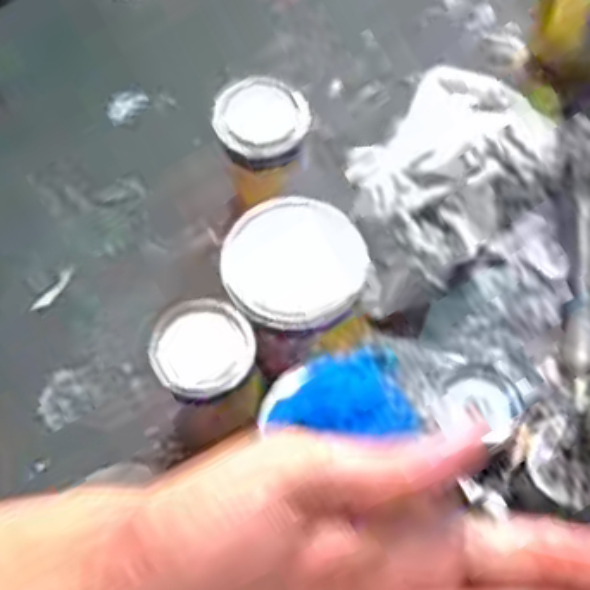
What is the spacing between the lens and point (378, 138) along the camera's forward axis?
99.5 cm

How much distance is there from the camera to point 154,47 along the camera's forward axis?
3.437ft

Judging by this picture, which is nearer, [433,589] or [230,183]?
[433,589]

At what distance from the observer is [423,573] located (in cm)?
33.8

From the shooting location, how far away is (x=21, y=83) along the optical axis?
3.378ft

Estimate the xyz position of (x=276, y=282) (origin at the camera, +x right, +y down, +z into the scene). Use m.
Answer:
(-0.013, -0.009, 0.792)

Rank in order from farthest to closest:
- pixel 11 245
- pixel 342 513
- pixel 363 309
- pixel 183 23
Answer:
pixel 183 23, pixel 11 245, pixel 363 309, pixel 342 513

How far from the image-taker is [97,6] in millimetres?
1064

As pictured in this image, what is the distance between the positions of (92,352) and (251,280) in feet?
0.648

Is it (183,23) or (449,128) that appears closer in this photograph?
(449,128)

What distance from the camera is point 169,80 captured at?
1.033 m

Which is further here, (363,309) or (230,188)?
(230,188)

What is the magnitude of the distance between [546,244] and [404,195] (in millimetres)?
141

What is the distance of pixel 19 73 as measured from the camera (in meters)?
1.033

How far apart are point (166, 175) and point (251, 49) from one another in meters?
0.162

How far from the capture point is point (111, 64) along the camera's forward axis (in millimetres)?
1039

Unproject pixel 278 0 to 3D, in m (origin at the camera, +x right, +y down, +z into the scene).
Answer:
(-0.015, -0.293, 1.083)

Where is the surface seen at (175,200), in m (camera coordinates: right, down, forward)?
(-0.106, -0.084, 0.972)

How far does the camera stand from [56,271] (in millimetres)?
950

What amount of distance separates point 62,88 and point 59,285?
20.2 cm

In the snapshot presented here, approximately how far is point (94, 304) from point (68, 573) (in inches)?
23.94

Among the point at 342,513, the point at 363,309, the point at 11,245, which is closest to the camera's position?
the point at 342,513

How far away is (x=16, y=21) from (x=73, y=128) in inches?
5.06
